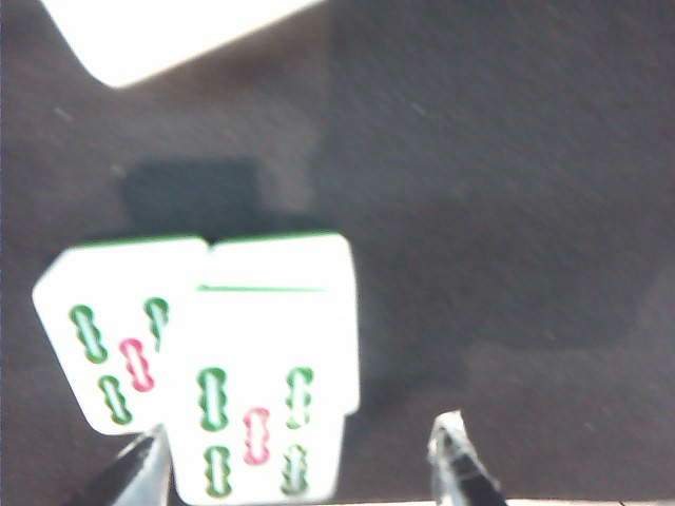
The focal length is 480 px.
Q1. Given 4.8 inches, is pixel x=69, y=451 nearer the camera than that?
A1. no

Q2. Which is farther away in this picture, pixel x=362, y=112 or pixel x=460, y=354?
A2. pixel x=460, y=354

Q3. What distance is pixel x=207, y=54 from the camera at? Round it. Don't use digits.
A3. four inches

